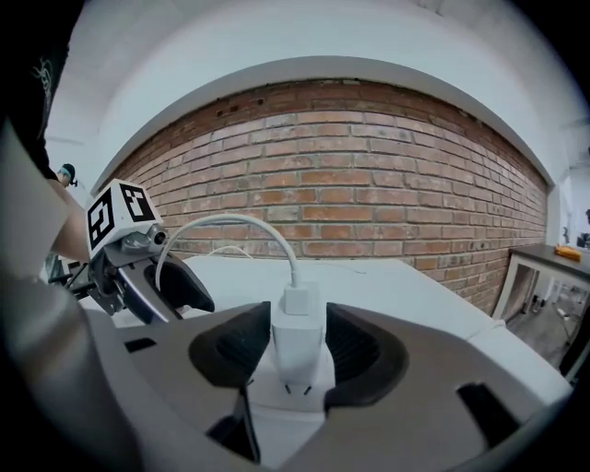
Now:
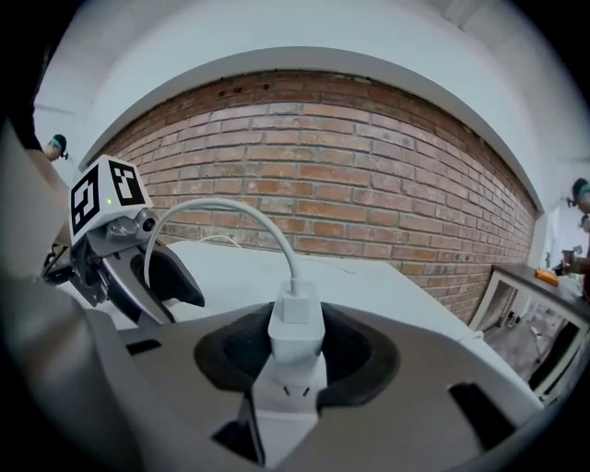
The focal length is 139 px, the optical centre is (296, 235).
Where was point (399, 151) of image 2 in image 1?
[397, 146]
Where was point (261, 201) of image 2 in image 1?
[267, 211]
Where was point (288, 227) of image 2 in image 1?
[295, 234]
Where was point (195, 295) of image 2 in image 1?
[205, 301]
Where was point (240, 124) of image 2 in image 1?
[240, 141]
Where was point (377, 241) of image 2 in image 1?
[386, 238]
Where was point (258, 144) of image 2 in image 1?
[259, 157]
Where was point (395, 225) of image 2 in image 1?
[404, 220]
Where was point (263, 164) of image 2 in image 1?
[265, 176]
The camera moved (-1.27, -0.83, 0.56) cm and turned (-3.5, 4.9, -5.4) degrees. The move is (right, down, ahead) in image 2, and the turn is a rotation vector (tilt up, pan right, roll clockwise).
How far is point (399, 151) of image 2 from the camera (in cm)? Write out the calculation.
In image 1: (397, 146)
Lens distortion: too large to triangulate
Depth ~ 38.6 cm
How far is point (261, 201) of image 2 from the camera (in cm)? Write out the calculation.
In image 1: (267, 211)
Lens distortion: small
Without the rotation = (267, 211) rotated by (3.5, -4.9, 5.4) degrees = (257, 198)
Parallax in x = 257 - 261 = -4 px, too small to triangulate
Depth ~ 45.4 cm
